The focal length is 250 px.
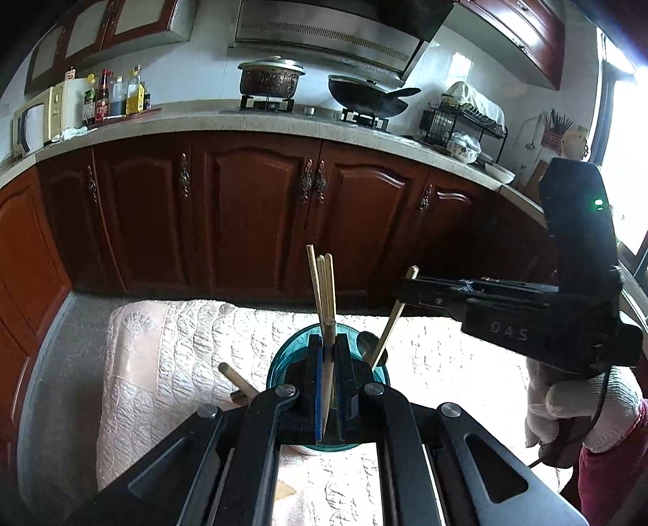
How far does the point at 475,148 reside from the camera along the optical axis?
100.8 centimetres

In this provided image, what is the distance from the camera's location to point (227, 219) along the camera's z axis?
78.7 cm

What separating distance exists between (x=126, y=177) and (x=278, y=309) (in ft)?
2.811

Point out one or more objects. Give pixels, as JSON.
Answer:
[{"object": "teal cup", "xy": [284, 364]}]

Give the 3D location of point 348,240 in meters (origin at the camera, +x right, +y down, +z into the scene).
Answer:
(0.091, -0.143, 0.929)

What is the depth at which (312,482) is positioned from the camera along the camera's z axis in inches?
8.95

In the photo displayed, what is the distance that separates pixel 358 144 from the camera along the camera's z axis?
2.217 ft

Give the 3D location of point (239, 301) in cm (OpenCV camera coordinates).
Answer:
(-37.4, 10.2, 105.2)

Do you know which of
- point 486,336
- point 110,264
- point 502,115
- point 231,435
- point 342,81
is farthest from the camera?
point 502,115

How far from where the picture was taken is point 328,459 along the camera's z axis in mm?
256

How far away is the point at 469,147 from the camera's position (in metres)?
1.002

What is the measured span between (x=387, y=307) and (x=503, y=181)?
0.879m

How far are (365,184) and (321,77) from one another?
0.697 meters

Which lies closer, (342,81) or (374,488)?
(374,488)

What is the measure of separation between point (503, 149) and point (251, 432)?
1.770 m

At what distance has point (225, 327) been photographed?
0.325 meters

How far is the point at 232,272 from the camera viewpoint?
0.942 metres
